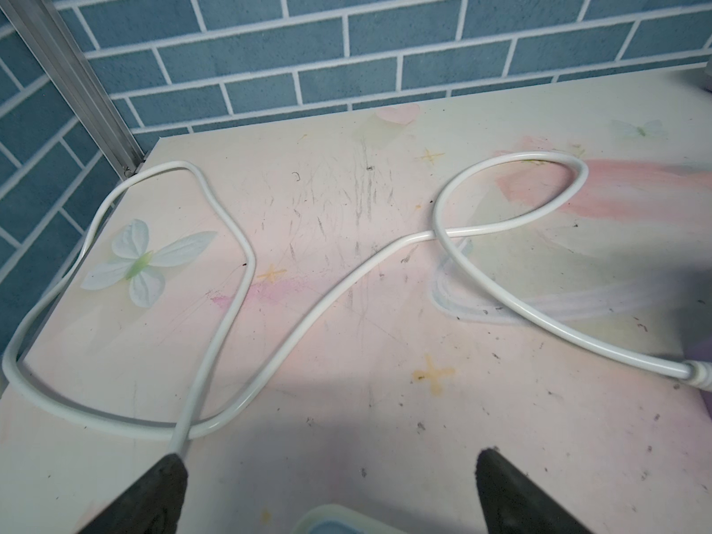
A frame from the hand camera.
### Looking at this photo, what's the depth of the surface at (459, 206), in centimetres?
Approximately 26.3 cm.

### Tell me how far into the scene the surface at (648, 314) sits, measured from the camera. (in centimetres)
Approximately 19.5 cm.

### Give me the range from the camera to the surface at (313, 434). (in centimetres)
Approximately 15.6 cm.

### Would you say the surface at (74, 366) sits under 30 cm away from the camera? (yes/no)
Yes.

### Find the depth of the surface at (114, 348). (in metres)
Approximately 0.195 m.

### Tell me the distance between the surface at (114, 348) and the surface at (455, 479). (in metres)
Approximately 0.229 m.

